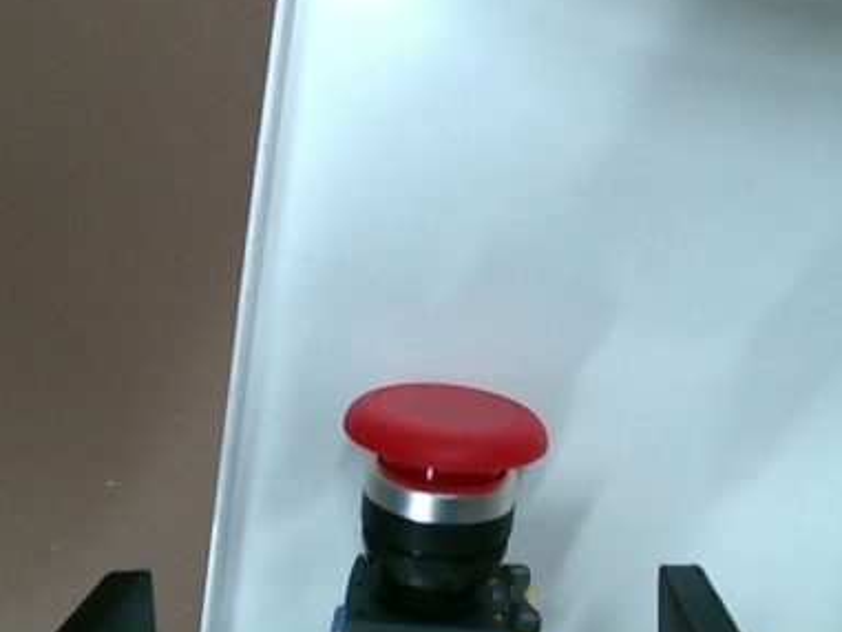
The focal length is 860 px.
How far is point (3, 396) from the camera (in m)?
0.331
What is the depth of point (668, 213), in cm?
23.8
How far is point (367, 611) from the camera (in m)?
0.198
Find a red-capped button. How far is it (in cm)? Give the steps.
Pixel: (465, 432)
Endpoints: (345, 424), (548, 438)
Apparent span = sqrt((548 - 345)^2 + (438 - 424)^2) = 203 px
Actual span: about 4.8 cm
Depth = focal length * actual span / apparent span = 860 * 4.8 / 203 = 20.3 cm
